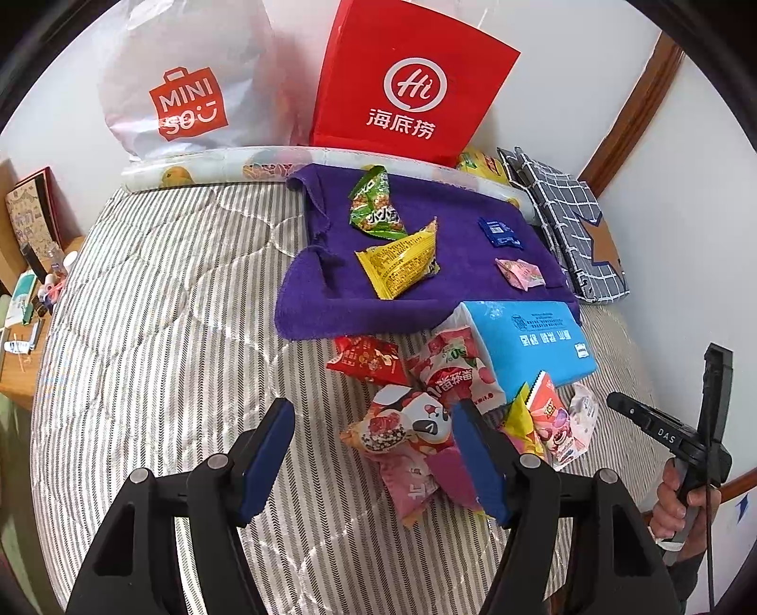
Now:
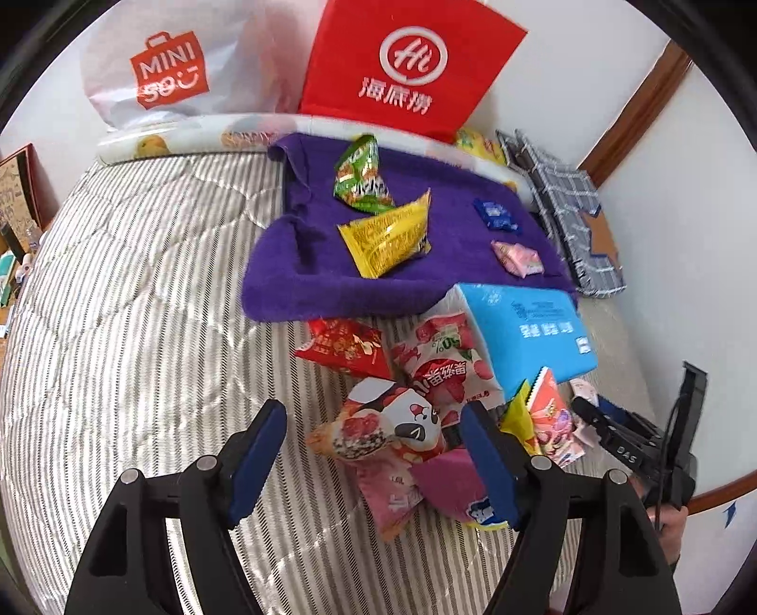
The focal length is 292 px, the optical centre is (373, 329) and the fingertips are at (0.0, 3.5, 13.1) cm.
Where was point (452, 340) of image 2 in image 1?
[459, 351]
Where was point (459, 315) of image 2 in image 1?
[465, 329]
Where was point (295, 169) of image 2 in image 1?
[314, 201]
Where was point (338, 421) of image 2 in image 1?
[366, 420]
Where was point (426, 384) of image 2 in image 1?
[438, 389]
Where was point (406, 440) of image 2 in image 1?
[421, 434]
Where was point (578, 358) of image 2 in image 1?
[577, 362]
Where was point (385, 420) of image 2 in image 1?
[404, 418]
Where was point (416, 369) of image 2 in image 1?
[429, 377]
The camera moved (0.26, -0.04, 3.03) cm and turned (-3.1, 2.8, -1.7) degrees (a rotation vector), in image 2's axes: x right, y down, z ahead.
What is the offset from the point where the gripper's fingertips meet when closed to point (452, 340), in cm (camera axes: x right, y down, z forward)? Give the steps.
Match in image 1: (459, 351)
Lens distortion: small
Corrected for the turn = (459, 351) rotated by (3.1, -2.8, 1.7) degrees = (443, 337)
Shift in x = 443 - 452 = -9 px, too small to triangulate
Estimated depth ≈ 17.5 cm
Right of the camera = (x - centre x) * depth / focal length = (452 - 373) * 17.5 / 292 = 4.7 cm
Down from the camera = (y - centre y) * depth / focal length = (340 - 329) * 17.5 / 292 = 0.7 cm
From the fingertips = (right, down, depth) - fingertips = (4.7, 0.7, 17.5) - (0.0, 3.5, 13.1) = (4.7, -2.8, 4.4) cm
Between the fingers? no
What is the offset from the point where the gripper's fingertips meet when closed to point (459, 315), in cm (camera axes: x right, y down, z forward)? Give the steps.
Match in image 1: (465, 329)
Lens distortion: small
Corrected for the turn = (465, 329) rotated by (3.1, -2.8, 1.7) degrees = (450, 316)
Shift in x = 450 - 459 = -9 px, too small to triangulate
Estimated depth ≈ 18.3 cm
Right of the camera = (x - centre x) * depth / focal length = (459 - 373) * 18.3 / 292 = 5.4 cm
Down from the camera = (y - centre y) * depth / focal length = (315 - 329) * 18.3 / 292 = -0.9 cm
From the fingertips = (right, down, depth) - fingertips = (5.4, -0.9, 18.3) - (0.0, 3.5, 13.1) = (5.4, -4.4, 5.2) cm
Between the fingers? no
